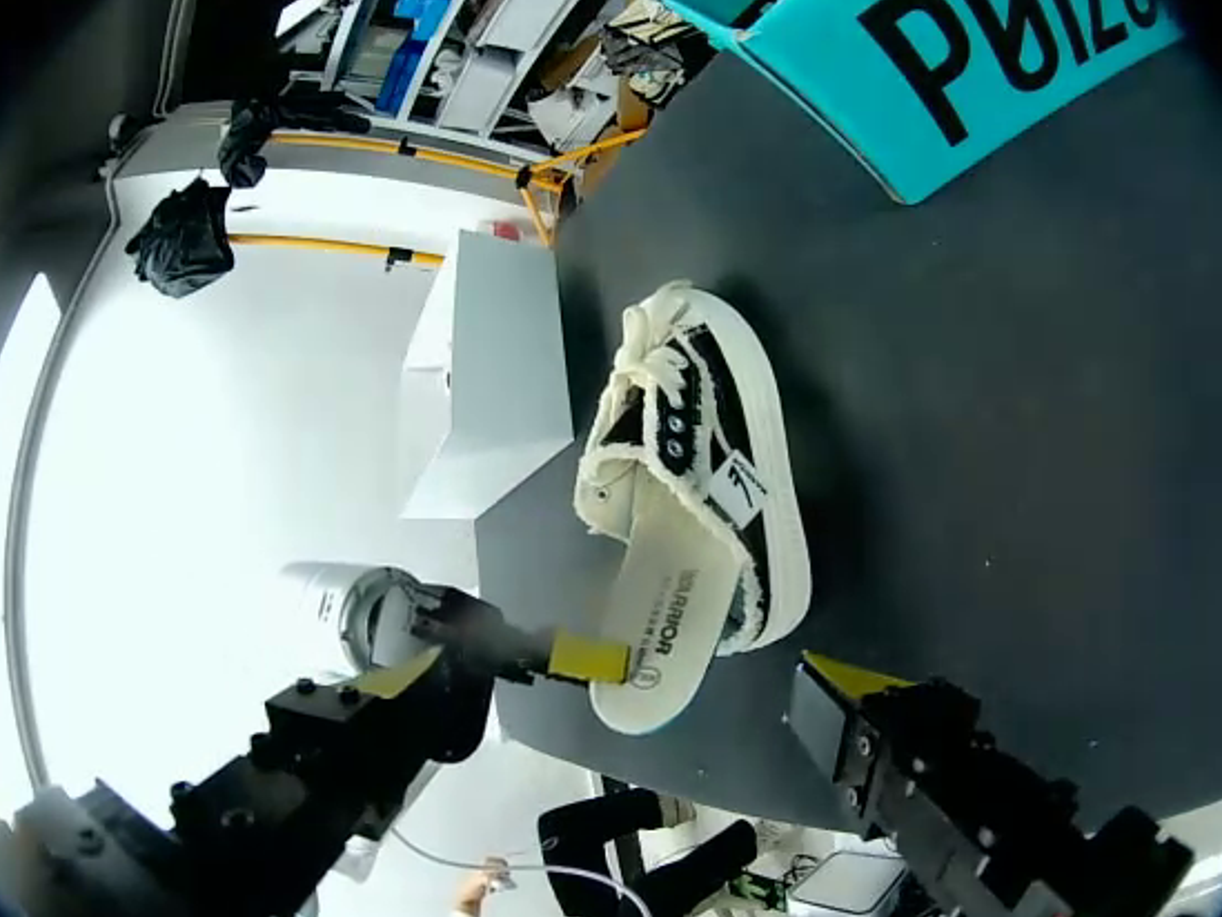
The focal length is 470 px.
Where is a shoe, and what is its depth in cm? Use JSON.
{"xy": [688, 481], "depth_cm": 23.9}
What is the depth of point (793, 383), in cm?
28.2
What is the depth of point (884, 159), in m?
0.17
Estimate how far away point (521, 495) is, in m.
0.63
